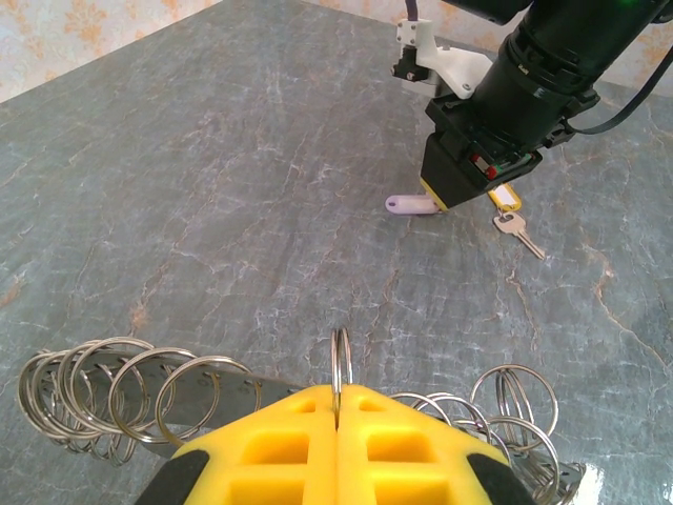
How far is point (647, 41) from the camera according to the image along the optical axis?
532 mm

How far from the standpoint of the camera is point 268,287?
1.019ft

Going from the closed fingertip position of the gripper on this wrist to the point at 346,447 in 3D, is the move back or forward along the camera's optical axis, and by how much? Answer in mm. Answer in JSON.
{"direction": "back", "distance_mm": 28}

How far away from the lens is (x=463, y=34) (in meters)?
0.639

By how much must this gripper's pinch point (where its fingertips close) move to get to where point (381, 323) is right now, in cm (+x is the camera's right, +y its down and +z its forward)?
(3.4, 1.5, 20.0)

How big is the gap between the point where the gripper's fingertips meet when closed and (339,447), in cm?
2.8

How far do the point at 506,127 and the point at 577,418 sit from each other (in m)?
0.186

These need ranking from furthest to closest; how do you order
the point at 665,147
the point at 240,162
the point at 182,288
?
the point at 665,147 → the point at 240,162 → the point at 182,288

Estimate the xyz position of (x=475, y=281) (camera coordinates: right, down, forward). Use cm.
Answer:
(11.2, 2.2, 31.9)

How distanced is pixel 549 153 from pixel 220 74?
395 mm

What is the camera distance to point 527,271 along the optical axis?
32.6 cm

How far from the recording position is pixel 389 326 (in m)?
0.292

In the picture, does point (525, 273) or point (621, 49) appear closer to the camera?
point (621, 49)

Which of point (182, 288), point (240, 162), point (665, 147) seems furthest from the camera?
point (665, 147)

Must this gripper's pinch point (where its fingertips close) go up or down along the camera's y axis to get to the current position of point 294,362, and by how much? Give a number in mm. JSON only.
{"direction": "down", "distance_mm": 37}

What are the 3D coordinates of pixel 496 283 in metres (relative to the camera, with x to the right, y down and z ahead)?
(0.127, 0.023, 0.318)

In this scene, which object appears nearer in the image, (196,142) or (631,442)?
(631,442)

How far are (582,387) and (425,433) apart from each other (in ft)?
0.823

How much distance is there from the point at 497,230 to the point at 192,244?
256mm

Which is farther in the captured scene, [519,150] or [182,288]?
[182,288]

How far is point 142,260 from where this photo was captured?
0.324 m

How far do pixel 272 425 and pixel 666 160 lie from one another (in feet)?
1.694

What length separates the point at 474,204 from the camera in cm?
37.4

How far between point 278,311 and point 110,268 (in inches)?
5.40

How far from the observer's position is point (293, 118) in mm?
455

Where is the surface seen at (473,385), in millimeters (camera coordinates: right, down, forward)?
(91, 85, 265)

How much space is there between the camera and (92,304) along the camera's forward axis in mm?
297
